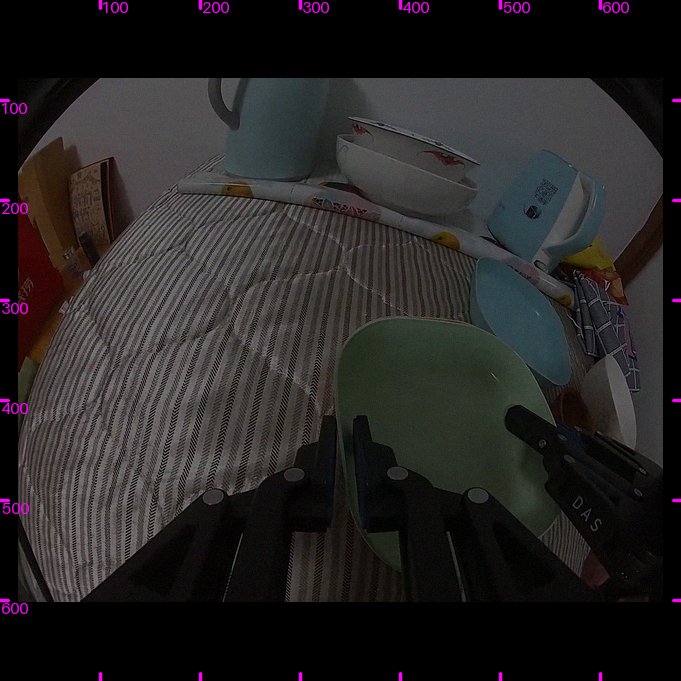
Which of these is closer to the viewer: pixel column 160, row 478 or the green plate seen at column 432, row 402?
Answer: Pixel column 160, row 478
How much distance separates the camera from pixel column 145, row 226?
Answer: About 0.205 metres
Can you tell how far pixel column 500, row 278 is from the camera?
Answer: About 0.256 metres
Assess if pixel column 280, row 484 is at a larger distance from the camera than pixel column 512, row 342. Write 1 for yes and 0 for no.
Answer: 0
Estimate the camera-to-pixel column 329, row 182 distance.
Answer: About 0.317 metres
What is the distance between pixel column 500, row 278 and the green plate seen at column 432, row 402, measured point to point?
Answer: About 0.197 metres
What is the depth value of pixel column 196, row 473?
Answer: About 0.113 metres
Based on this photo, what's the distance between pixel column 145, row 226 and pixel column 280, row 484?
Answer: About 0.291 metres
